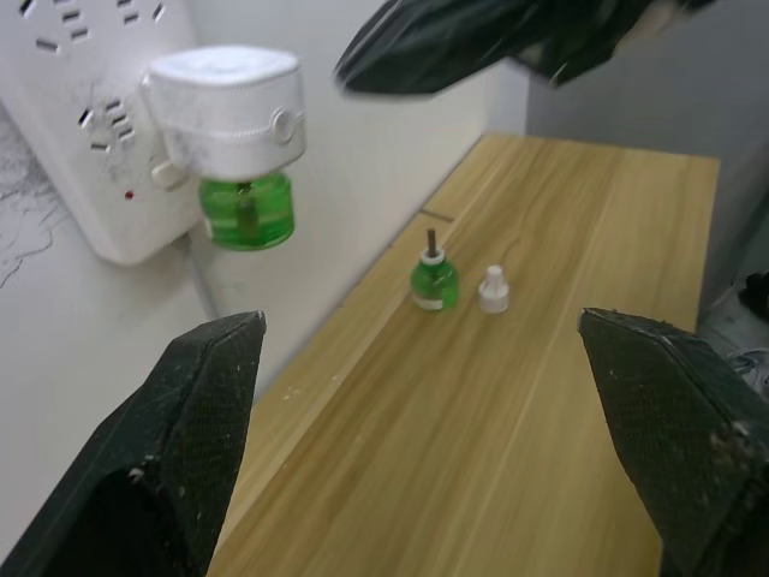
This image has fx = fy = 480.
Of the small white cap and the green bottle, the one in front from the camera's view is the green bottle.
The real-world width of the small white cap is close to 26 millimeters.
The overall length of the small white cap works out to 43 millimeters.
